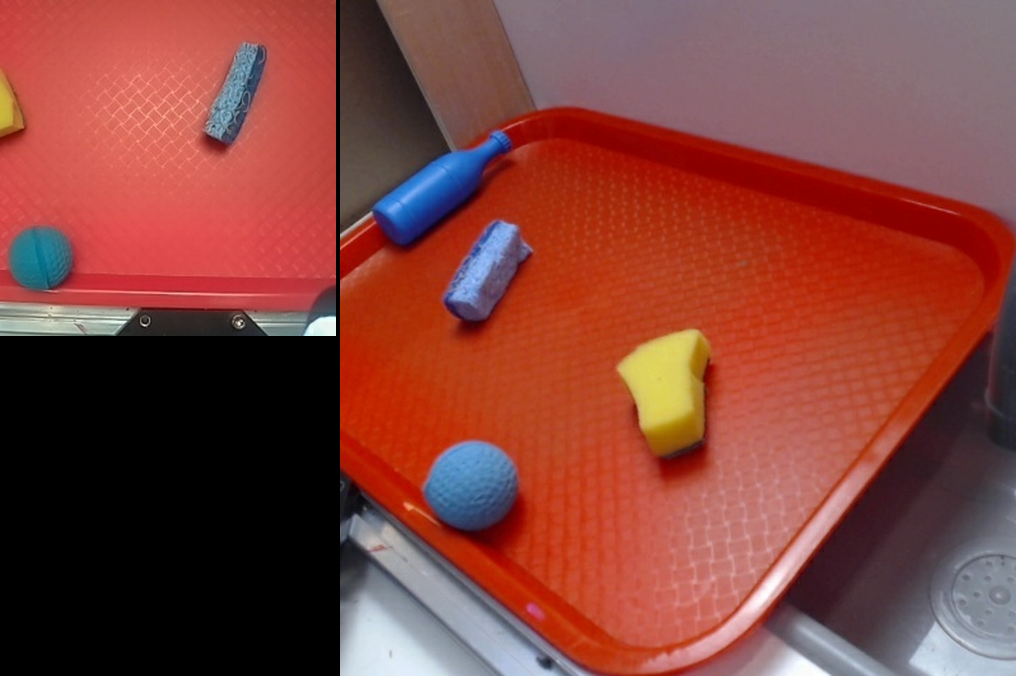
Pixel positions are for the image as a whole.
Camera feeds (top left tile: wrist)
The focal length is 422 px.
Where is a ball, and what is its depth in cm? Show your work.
Pixel: (42, 258)
Edges: (9, 258), (73, 258)
Size in pixels = 73 - 9 = 64 px
Actual size: about 3.9 cm
Depth = focal length * actual size / size in pixels = 422 * 3.9 / 64 = 25.7 cm
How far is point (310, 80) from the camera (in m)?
0.298
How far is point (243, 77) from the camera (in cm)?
27.2
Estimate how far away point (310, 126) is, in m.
0.294
